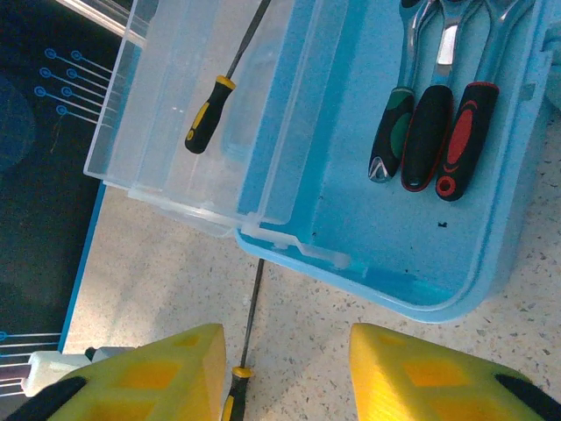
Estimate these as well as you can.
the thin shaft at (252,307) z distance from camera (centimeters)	30.2
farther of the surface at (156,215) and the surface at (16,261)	surface at (16,261)
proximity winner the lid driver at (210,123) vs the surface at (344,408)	surface at (344,408)
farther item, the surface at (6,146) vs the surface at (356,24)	surface at (6,146)
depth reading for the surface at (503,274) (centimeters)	16.5
